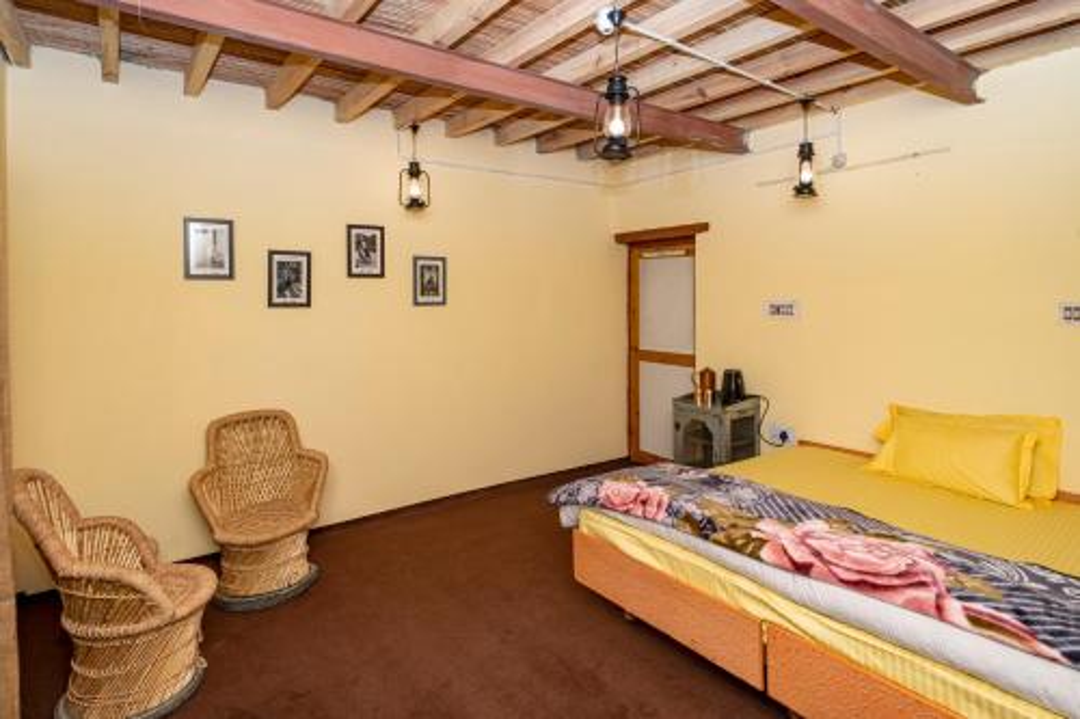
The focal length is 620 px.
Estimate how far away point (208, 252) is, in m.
3.475
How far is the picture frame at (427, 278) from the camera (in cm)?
432.8
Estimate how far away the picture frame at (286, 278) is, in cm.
375.0
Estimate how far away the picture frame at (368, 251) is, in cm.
403.9
